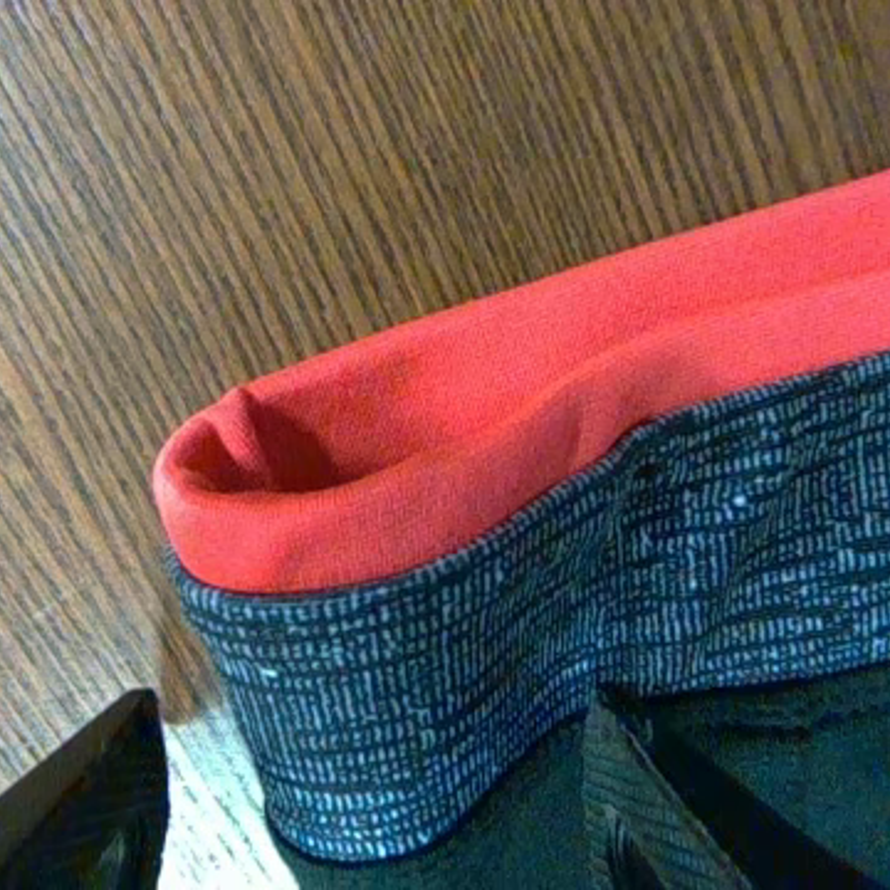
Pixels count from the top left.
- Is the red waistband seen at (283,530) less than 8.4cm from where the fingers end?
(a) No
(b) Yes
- b
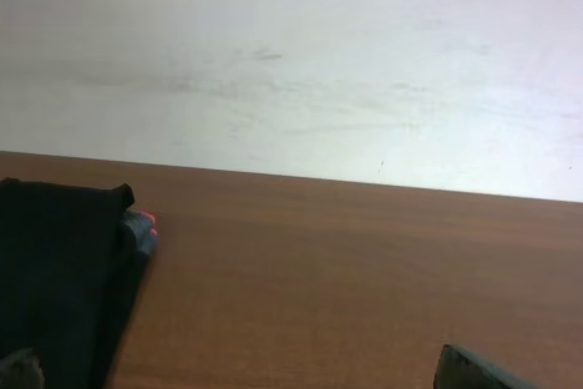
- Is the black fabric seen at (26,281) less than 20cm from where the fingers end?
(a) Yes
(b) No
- b
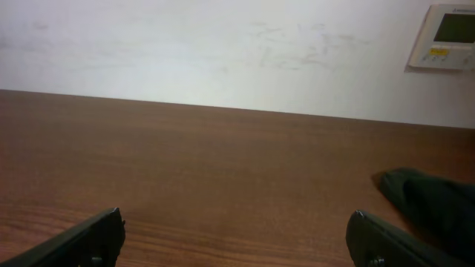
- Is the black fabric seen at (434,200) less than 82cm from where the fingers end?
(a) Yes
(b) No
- a
